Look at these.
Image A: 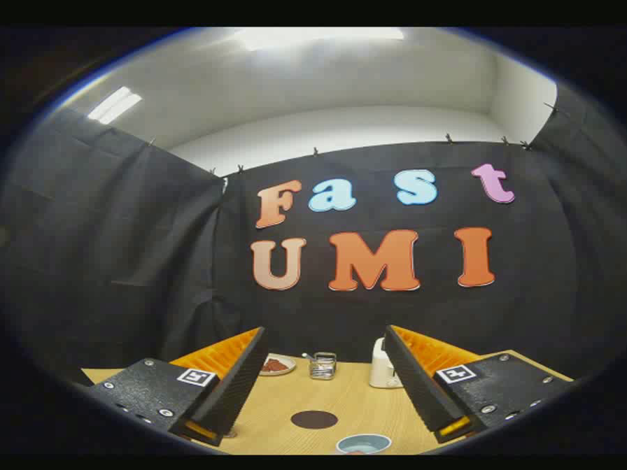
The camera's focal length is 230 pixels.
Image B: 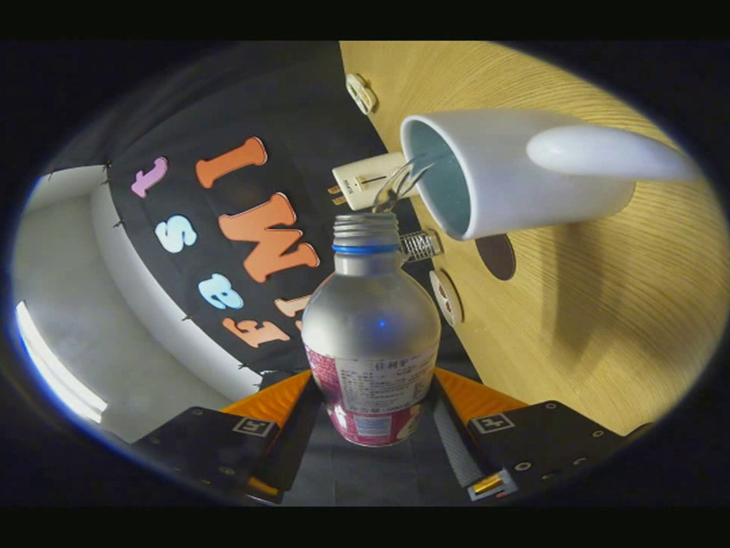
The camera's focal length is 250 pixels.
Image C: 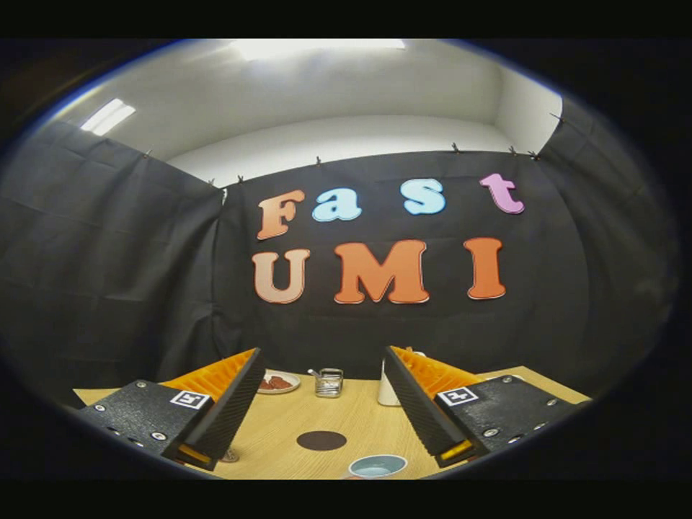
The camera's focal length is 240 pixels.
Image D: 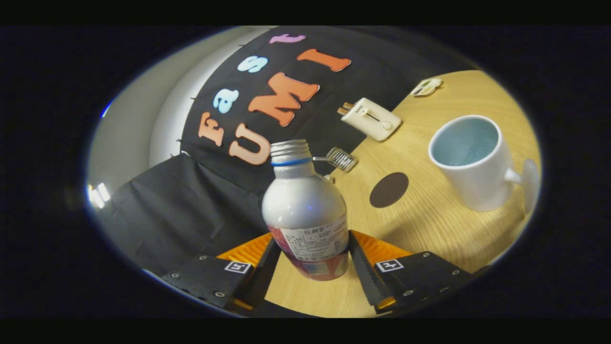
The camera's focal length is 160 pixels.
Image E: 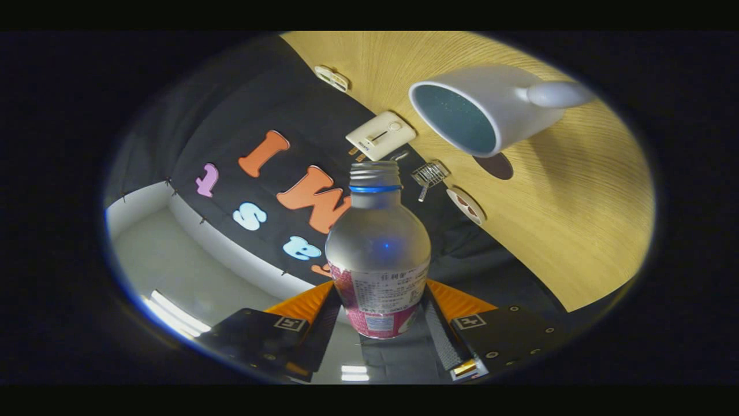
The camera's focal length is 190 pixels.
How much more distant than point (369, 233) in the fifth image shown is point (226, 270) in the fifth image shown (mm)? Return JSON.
{"answer_mm": 1264}

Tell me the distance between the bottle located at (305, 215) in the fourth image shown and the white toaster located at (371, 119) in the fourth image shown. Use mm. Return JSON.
{"answer_mm": 483}

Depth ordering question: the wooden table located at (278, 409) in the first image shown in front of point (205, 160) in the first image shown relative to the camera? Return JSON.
{"answer": true}

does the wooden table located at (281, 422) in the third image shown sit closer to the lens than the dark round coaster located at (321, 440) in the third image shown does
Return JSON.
{"answer": false}

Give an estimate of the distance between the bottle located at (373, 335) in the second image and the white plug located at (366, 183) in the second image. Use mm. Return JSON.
{"answer_mm": 462}

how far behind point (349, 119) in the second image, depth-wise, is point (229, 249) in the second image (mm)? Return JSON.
{"answer_mm": 245}

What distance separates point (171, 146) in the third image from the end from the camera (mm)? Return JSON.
{"answer_mm": 1653}

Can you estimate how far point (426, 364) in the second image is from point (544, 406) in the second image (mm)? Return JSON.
{"answer_mm": 61}

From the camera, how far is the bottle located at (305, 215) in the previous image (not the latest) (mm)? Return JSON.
{"answer_mm": 95}

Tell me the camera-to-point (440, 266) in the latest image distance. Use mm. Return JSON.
{"answer_mm": 1324}

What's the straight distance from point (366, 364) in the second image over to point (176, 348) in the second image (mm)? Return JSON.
{"answer_mm": 2111}

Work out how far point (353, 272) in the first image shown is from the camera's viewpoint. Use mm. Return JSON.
{"answer_mm": 1024}

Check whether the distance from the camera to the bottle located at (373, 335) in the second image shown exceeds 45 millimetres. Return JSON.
{"answer": true}

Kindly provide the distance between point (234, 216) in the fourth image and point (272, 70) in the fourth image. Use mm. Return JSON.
{"answer_mm": 1274}

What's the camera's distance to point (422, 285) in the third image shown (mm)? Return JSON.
{"answer_mm": 945}

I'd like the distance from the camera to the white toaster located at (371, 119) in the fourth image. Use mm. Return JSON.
{"answer_mm": 454}

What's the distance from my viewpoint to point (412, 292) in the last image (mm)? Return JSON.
{"answer_mm": 108}

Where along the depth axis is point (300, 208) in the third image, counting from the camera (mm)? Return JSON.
{"answer_mm": 1236}

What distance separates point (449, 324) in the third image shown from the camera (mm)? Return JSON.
{"answer_mm": 870}

